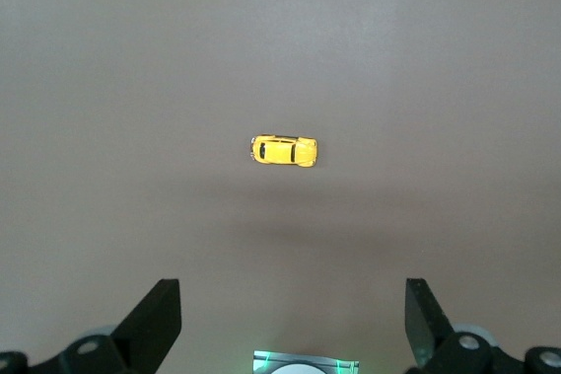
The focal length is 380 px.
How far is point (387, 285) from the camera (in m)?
0.679
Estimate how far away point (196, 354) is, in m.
0.710
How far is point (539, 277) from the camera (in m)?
0.670
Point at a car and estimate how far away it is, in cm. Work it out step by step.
Position in the image: (268, 148)
Edges: (250, 147), (317, 153)
Size in pixels = sqrt((317 - 250)**2 + (153 - 147)**2) = 67 px
Real size ~ 11.0 cm
Depth = focal length * real size / size in pixels = 380 * 11.0 / 67 = 62.4 cm
